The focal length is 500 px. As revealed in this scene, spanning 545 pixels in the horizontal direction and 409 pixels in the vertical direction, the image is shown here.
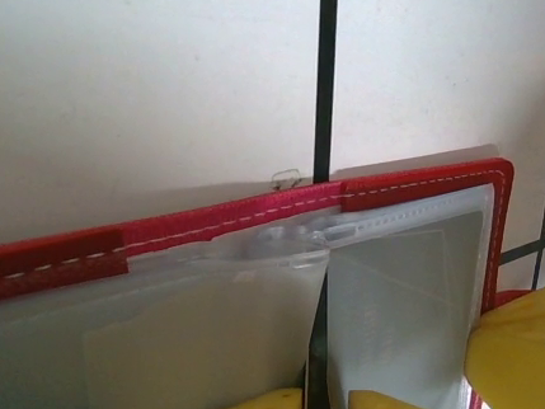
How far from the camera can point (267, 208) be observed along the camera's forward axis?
0.082m

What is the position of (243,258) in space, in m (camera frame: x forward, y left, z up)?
(0.080, 0.005, -0.009)

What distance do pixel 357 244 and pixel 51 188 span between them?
0.051 m

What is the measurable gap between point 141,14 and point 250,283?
0.041 metres

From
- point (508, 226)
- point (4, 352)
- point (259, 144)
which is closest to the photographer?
point (4, 352)

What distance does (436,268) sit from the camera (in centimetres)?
10.8

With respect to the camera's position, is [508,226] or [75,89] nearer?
[75,89]

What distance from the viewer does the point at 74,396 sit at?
6.6cm

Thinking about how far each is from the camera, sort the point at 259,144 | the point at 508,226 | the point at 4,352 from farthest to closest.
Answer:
1. the point at 508,226
2. the point at 259,144
3. the point at 4,352

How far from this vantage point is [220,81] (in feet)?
0.246

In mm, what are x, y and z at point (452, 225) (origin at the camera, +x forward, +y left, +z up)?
(109, -40, -5)

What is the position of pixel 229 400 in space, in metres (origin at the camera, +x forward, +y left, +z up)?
(0.081, 0.007, -0.032)

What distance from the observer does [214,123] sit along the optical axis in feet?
0.248

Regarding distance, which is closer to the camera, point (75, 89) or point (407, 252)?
point (75, 89)

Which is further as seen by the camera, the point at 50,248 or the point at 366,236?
the point at 366,236

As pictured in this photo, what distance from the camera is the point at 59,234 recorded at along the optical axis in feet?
0.214

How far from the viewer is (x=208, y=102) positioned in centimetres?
7.5

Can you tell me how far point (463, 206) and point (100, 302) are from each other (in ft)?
0.263

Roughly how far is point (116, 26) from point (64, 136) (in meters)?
0.015

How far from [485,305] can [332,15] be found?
3.48 inches

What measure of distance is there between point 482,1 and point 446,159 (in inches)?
1.41

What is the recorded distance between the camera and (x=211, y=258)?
7.7cm

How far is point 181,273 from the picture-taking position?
2.85 inches
